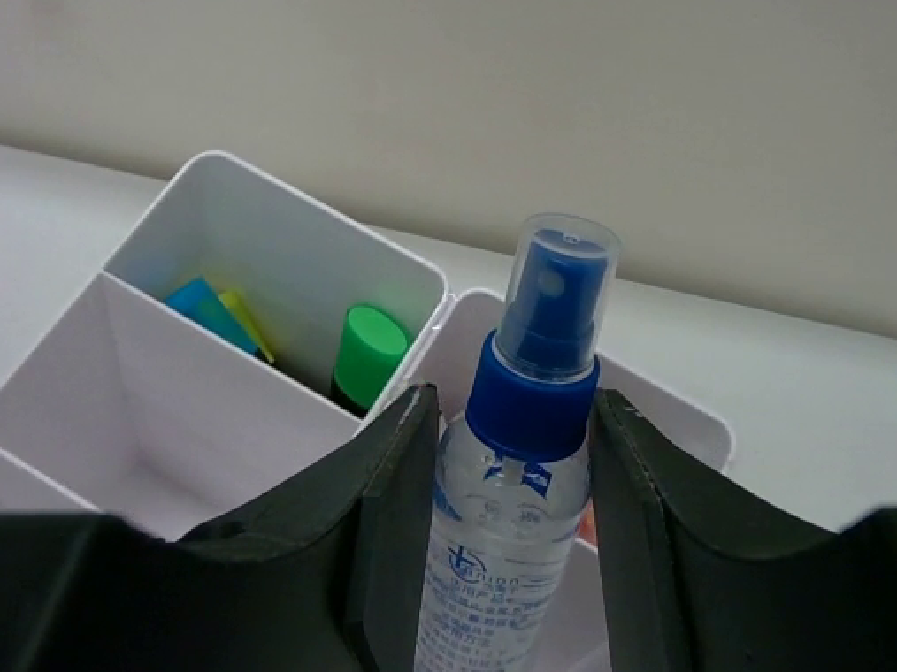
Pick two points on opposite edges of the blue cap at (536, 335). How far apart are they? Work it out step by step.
Actual span ≈ 1.7 cm
Endpoints: (500, 327), (595, 348)
Span in the image = √((595 - 500)² + (348 - 327)²) = 97 px
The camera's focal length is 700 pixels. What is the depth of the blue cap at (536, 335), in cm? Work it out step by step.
Distance = focal length × actual span / span in the image = 700 × 1.7 / 97 = 12.3 cm
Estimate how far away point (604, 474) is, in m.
0.114
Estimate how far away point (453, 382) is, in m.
0.235
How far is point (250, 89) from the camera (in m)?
0.362
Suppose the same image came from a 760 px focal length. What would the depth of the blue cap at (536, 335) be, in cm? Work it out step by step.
Distance = focal length × actual span / span in the image = 760 × 1.7 / 97 = 13.3 cm
